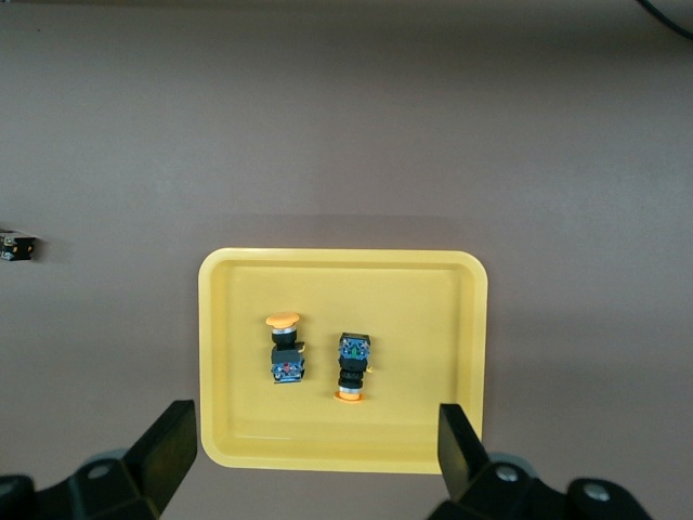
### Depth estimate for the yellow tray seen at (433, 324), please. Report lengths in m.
0.507 m

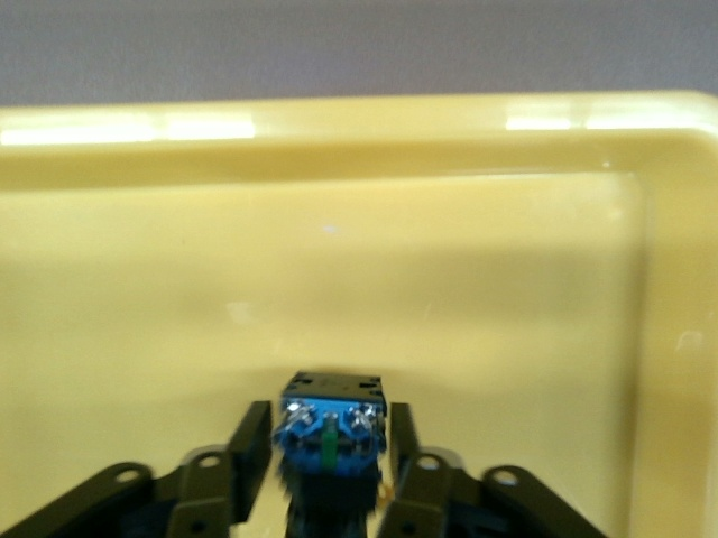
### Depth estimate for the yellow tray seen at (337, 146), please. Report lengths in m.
0.142 m

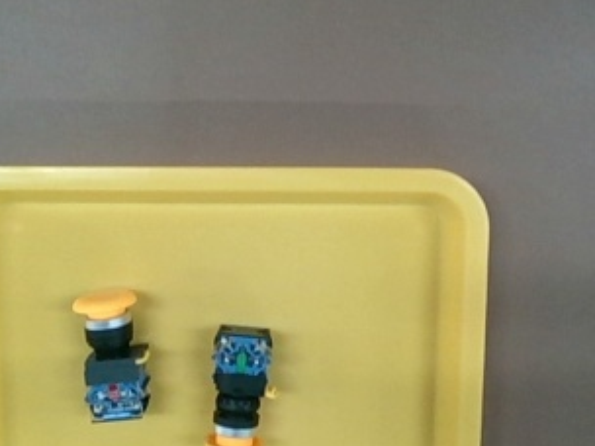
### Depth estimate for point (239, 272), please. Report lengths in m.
0.487 m

